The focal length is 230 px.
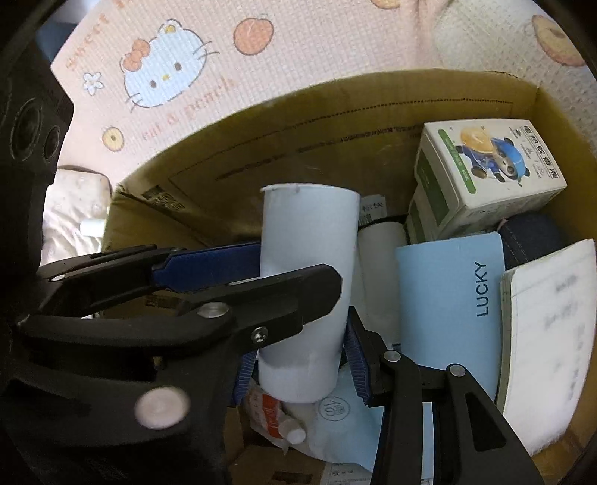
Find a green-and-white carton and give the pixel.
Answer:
(493, 168)

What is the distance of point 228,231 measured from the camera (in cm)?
19.3

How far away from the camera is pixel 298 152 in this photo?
4.34 inches

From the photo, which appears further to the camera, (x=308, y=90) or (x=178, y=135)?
(x=178, y=135)

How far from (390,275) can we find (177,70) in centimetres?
43.3

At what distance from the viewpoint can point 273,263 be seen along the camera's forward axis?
0.097 m

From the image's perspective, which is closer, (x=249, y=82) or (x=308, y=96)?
(x=308, y=96)

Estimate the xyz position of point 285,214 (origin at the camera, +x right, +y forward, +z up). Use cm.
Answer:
(-0.4, 9.4, 1.5)

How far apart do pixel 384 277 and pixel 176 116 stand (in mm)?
437

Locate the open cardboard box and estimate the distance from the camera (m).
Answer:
(336,123), 0.093 m

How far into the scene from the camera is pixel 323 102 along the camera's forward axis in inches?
3.24

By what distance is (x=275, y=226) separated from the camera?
9.7cm

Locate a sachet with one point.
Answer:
(272, 414)

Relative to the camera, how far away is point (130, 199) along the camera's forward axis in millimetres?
129

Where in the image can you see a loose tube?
[93, 226]

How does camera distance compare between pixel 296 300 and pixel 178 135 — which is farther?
pixel 178 135

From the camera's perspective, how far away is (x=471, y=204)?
0.223ft

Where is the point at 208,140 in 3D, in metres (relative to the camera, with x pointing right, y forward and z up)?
(-0.044, 0.099, 0.055)

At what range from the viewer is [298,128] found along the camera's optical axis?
0.096 m

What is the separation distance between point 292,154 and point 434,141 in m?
0.071

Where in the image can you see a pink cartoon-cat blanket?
(161,75)

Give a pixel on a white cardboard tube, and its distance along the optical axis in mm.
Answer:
(306, 231), 93 mm

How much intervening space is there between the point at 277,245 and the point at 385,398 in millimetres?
75
